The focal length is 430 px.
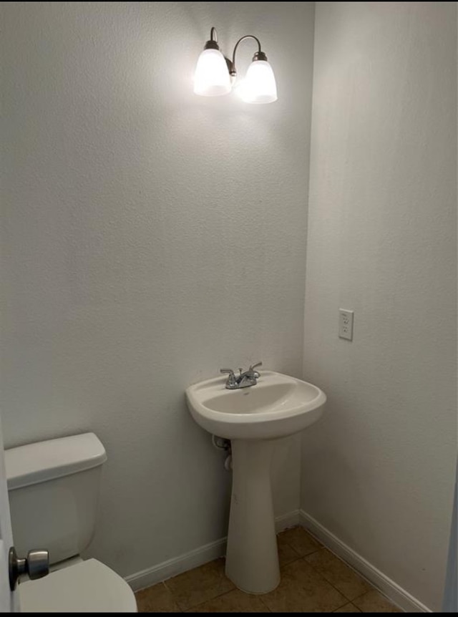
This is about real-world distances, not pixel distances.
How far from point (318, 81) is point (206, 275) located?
32.6 inches

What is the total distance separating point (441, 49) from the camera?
3.75 feet

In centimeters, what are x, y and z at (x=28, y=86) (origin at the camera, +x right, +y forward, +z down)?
(-53, 114, -59)

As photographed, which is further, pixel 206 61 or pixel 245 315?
pixel 245 315

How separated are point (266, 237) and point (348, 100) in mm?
529

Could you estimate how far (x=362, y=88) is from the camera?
4.51 feet

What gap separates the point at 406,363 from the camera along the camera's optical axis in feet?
4.48

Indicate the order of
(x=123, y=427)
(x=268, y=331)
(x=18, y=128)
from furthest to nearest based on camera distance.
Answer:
1. (x=268, y=331)
2. (x=123, y=427)
3. (x=18, y=128)

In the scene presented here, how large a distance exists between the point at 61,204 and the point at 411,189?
3.37 ft

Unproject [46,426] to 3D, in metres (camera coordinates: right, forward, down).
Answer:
(-0.55, 1.29, 0.35)

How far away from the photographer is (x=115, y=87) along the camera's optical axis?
1253 mm

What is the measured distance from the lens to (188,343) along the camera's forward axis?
1499 millimetres

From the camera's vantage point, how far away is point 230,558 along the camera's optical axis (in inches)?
61.1

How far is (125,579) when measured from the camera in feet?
4.85

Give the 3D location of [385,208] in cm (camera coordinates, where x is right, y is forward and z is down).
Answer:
(50, 137, -32)

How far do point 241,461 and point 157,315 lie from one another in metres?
0.58

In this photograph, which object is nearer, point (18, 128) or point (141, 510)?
point (18, 128)

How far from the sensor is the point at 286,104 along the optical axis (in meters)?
1.56

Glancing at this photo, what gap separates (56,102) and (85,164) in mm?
171

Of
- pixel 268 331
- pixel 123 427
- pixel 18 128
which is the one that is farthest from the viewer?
pixel 268 331

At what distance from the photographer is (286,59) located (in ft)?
5.00

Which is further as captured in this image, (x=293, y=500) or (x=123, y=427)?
(x=293, y=500)

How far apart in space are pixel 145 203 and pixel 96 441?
2.45 feet
